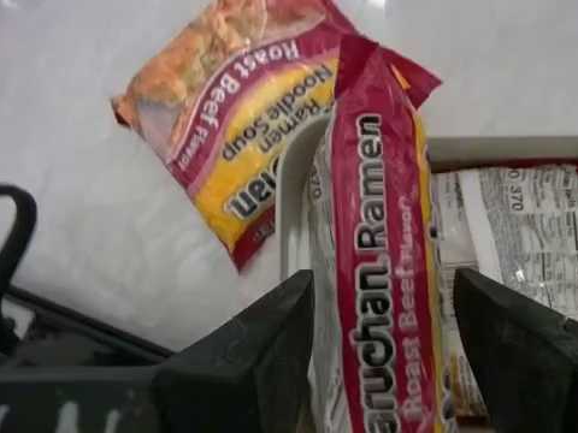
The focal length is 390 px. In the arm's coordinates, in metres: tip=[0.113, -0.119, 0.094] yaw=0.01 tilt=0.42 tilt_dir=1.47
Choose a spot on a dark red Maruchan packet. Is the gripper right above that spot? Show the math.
Dark red Maruchan packet: at (373, 300)
Going straight down, the gripper lands at: (383, 287)
Gap right in the image ~ -0.004 m
Gap up in the image ~ -0.002 m
Image right, in the arm's axes = (cos(yaw), sin(yaw)) = (cos(0.01), sin(0.01)) = (1.000, 0.010)
Image up, in the arm's axes = (-sin(yaw), cos(yaw)) = (-0.010, 1.000)
Move = gap right * image right + gap up * image up = -0.004 * (1.000, 0.010) + (-0.002) * (-0.010, 1.000) = (-0.004, -0.002) m
Goal = tip + move = (0.113, -0.119) + (-0.004, -0.002) = (0.109, -0.121) m
Distance to move = sqrt((-0.004)**2 + (-0.002)**2) = 0.004 m
Lined up (within 0.02 m)? 0.004 < 0.02, so yes
